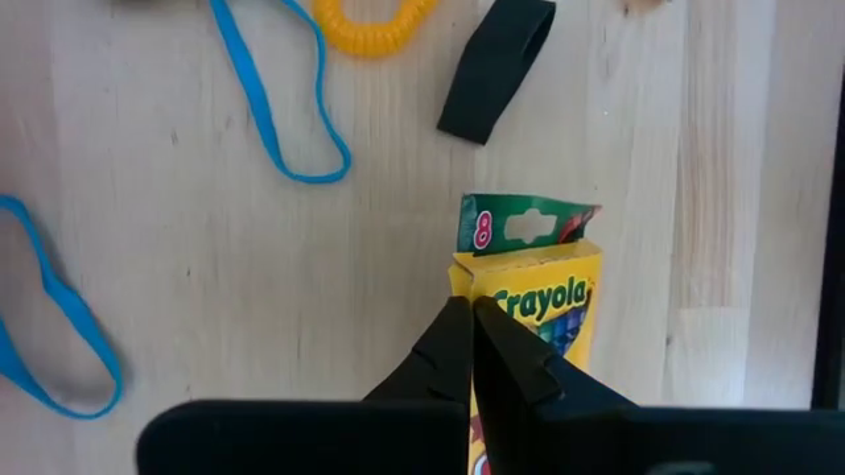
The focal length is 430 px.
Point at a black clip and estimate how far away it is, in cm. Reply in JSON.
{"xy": [495, 66], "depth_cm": 14.7}
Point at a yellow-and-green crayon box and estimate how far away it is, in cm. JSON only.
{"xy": [541, 297], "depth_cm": 12.3}
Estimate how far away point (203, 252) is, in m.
0.147
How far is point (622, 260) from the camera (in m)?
0.184
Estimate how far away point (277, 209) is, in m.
0.151
